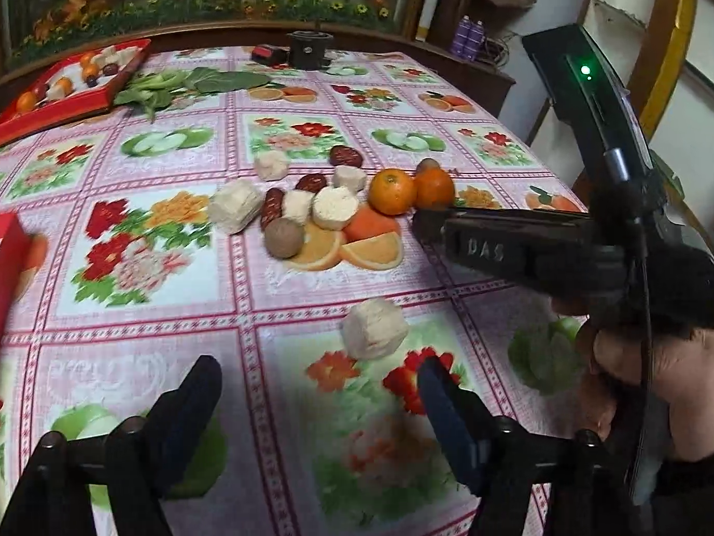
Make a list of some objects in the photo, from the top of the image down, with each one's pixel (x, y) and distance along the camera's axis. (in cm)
- purple bottle: [476, 35], 86.4 cm
- purple bottle: [461, 36], 89.8 cm
- green leafy vegetable: [153, 92], 26.3 cm
- dried red date: [339, 154], 20.4 cm
- white beige chunk: [271, 165], 18.5 cm
- white beige chunk: [353, 178], 18.7 cm
- dried red date: [313, 183], 17.6 cm
- white beige chunk: [296, 204], 15.2 cm
- white beige chunk: [233, 207], 14.5 cm
- white beige chunk: [333, 208], 16.7 cm
- dried red date: [271, 210], 15.6 cm
- white beige chunk: [373, 328], 11.4 cm
- green leafy vegetable: [544, 357], 13.9 cm

